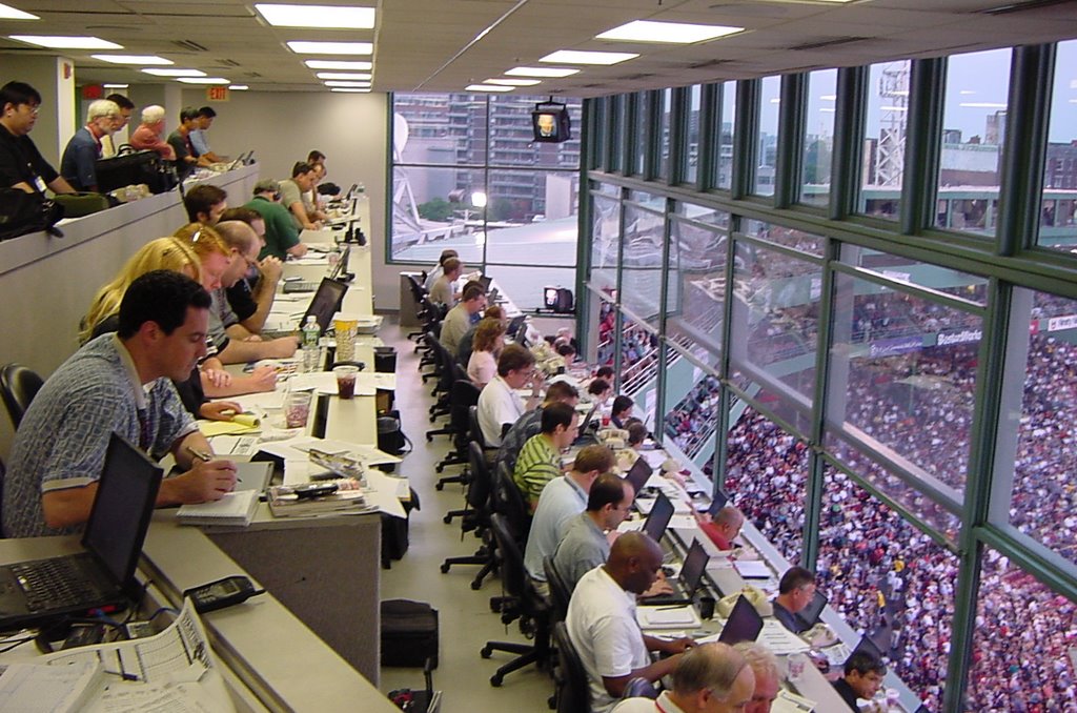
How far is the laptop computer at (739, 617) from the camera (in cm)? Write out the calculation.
Edges: (744, 595), (722, 642)
Real size ≈ 21.3 cm
Size in the image = √((744 − 722)² + (642 − 595)²) = 52 px
Focal length ≈ 1130 px
Distance from the camera = focal length × real size / size in the image = 1130 × 21.3 / 52 = 462.9 cm
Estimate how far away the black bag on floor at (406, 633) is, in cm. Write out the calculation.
Edges: (409, 599), (409, 668)
Real size ≈ 36.3 cm
Size in the image = 668 − 599 = 69 px
Distance from the camera = focal length × real size / size in the image = 1130 × 36.3 / 69 = 594.5 cm
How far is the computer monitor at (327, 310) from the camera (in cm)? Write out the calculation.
Edges: (347, 282), (321, 335)
Real size ≈ 31.9 cm
Size in the image = √((347 − 321)² + (335 − 282)²) = 59 px
Distance from the camera = focal length × real size / size in the image = 1130 × 31.9 / 59 = 611.0 cm
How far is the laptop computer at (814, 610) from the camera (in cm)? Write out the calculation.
Edges: (825, 594), (800, 631)
Real size ≈ 23.2 cm
Size in the image = √((825 − 800)² + (631 − 594)²) = 45 px
Distance from the camera = focal length × real size / size in the image = 1130 × 23.2 / 45 = 582.6 cm
